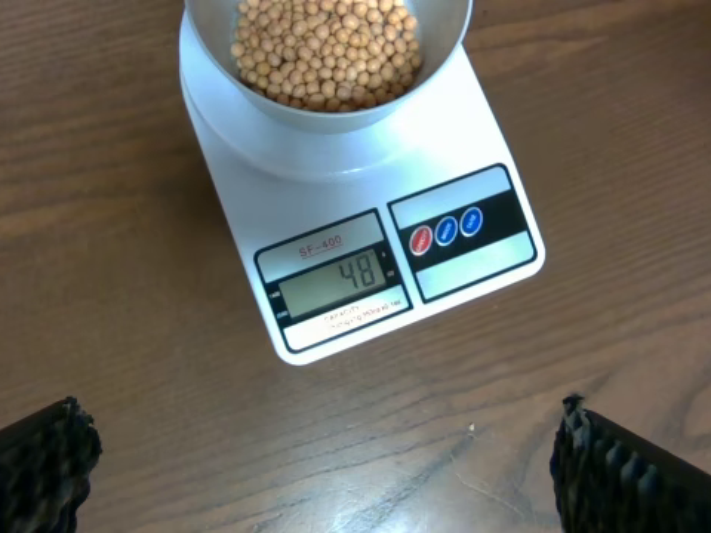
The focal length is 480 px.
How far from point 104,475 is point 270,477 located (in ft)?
0.28

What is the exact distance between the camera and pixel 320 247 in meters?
0.25

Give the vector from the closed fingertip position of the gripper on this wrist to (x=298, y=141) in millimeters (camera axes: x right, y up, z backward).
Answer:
(-21, 93, -129)

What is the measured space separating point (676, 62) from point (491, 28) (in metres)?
0.12

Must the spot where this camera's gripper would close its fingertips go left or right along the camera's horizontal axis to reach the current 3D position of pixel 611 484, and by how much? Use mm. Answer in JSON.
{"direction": "right", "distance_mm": 48}

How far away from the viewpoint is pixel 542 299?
28.0 cm

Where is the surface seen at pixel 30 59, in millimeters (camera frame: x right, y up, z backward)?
(-185, 117, -261)

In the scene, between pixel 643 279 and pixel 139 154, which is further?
pixel 643 279

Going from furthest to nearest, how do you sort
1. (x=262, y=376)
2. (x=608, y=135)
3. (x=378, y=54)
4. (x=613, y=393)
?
(x=608, y=135) > (x=613, y=393) > (x=262, y=376) > (x=378, y=54)

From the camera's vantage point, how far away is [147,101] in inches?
10.44

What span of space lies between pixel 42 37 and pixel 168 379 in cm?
20.8

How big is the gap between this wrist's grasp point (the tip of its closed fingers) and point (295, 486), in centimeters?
17.4

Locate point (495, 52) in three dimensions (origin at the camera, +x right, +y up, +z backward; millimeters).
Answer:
(85, 131, -299)

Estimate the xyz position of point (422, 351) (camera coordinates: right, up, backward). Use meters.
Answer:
(0.037, -0.047, -0.267)

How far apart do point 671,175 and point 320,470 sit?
0.27 metres

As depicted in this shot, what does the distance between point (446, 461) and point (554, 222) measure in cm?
14.9

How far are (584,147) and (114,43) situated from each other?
0.28 metres

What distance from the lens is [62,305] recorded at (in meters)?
0.24

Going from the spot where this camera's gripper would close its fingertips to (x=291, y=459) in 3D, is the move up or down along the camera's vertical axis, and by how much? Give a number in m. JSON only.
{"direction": "down", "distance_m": 0.067}

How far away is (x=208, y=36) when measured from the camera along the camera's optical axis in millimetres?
202

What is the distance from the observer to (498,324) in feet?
0.90

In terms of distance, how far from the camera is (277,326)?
0.791ft

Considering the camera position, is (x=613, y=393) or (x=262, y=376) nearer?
(x=262, y=376)

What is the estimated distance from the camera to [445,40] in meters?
0.21

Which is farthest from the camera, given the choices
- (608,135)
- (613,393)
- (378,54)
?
(608,135)

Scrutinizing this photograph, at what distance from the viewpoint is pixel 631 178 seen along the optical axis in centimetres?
29.7
